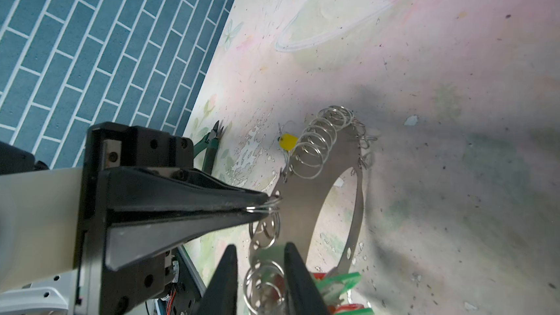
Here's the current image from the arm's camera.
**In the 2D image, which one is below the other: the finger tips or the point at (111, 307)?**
the point at (111, 307)

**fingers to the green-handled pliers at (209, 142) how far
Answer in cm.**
39.5

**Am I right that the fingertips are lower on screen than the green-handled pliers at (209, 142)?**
yes

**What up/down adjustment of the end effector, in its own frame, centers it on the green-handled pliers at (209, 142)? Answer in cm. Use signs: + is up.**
-15.4

